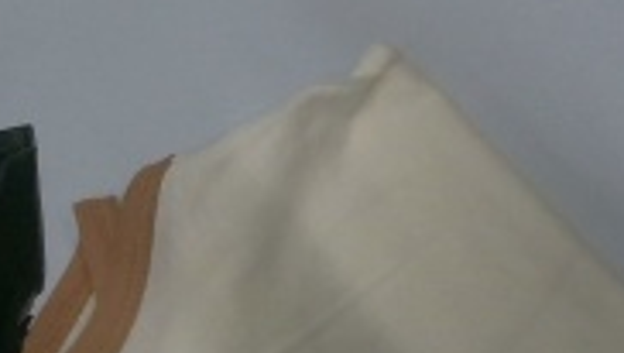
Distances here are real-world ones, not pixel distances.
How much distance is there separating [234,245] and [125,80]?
0.072 metres

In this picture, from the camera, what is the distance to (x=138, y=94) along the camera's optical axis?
236 mm

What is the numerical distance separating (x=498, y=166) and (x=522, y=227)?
0.020 m

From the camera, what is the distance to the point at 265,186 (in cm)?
21.4

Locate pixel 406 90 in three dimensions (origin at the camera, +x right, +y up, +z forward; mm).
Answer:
(28, 26, 228)

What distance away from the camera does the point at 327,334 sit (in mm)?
191

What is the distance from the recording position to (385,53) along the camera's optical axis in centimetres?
23.6

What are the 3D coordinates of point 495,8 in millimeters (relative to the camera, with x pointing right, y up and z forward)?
(59, 55, 243)

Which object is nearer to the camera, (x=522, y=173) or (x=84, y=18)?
(x=522, y=173)

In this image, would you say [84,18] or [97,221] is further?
[84,18]

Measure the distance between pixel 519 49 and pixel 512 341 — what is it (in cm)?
9.3

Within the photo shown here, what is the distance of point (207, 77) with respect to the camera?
0.237 metres

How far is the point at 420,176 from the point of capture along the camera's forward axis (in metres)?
0.212

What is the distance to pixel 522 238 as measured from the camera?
7.89 inches

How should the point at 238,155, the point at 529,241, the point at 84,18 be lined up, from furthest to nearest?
the point at 84,18 > the point at 238,155 > the point at 529,241

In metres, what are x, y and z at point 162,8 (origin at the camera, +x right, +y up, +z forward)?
(-0.052, 0.059, 0.254)

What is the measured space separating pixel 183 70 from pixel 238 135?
3.4cm

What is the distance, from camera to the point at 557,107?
8.68 inches

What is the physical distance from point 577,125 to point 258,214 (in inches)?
3.73

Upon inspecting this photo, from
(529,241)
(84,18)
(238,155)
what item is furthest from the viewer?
(84,18)

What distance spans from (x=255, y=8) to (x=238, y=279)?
0.324 ft

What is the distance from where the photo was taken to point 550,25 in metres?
0.237
